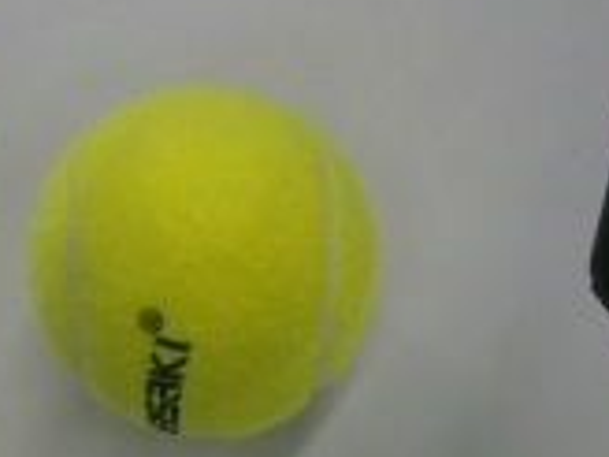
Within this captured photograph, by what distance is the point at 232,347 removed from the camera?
127 mm

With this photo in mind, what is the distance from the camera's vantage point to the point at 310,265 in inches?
5.15

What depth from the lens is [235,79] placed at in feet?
0.67

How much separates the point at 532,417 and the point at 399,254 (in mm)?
47

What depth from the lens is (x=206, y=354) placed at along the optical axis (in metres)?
0.13

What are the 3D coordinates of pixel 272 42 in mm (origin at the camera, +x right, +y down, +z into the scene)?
(-9, -49, 211)

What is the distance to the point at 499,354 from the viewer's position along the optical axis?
0.20 metres

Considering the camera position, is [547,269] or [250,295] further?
[547,269]

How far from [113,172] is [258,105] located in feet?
0.10

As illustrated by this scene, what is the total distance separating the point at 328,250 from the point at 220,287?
2.0 cm

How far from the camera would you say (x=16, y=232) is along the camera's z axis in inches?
7.15

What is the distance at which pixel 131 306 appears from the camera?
4.90 inches

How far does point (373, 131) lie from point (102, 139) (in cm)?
8.9

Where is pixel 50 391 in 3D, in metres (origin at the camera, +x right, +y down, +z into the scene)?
(-0.056, 0.036, 0.171)

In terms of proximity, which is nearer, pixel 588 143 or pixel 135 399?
pixel 135 399

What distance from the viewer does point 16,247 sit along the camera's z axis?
0.592ft

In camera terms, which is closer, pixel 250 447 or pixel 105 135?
pixel 105 135
